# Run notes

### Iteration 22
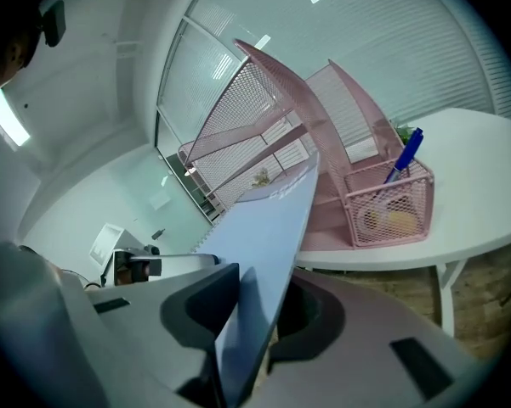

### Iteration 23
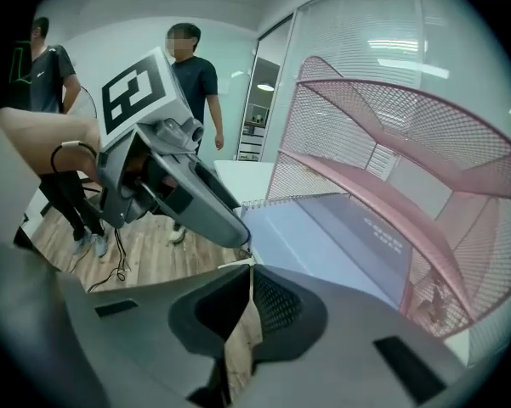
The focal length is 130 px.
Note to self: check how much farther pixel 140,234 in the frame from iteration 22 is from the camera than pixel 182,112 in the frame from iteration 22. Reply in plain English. The depth offset of pixel 140,234 in the frame from iteration 22 relative to pixel 182,112 in the frame from iteration 22 is 0.46 m.
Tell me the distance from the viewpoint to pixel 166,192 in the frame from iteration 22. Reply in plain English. Pixel 166,192 in the frame from iteration 22 sits 1.85 m from the camera.
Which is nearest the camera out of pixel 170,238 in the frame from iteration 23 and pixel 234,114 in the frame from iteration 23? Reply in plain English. Comparing pixel 170,238 in the frame from iteration 23 and pixel 234,114 in the frame from iteration 23, the smaller distance from the camera belongs to pixel 170,238 in the frame from iteration 23.
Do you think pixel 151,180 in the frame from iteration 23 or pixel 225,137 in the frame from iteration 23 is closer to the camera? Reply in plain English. Comparing how far pixel 151,180 in the frame from iteration 23 and pixel 225,137 in the frame from iteration 23 are from the camera, the nearer is pixel 151,180 in the frame from iteration 23.
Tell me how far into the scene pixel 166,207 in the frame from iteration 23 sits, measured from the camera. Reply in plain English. From where the picture was taken, pixel 166,207 in the frame from iteration 23 is about 0.09 m away.
